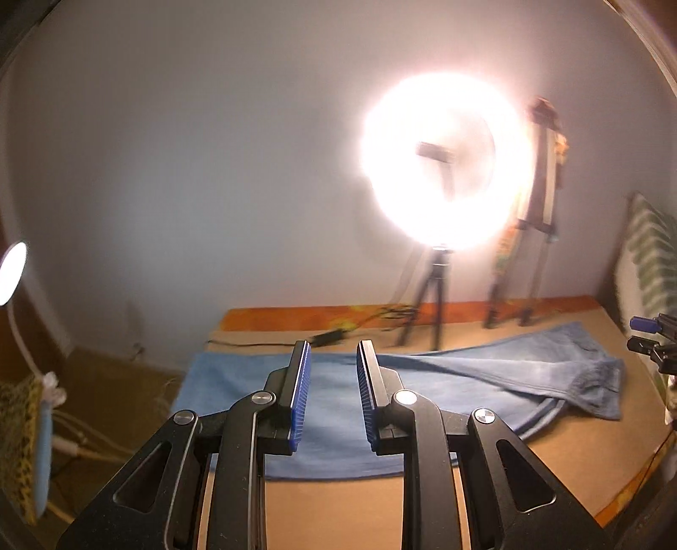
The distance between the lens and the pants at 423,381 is 0.372 m.
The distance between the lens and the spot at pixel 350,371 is 0.402 m.
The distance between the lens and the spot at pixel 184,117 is 0.351 m.
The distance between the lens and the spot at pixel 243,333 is 0.495 m.
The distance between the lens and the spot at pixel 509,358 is 0.425 m.
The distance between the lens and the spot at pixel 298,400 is 0.079 m.
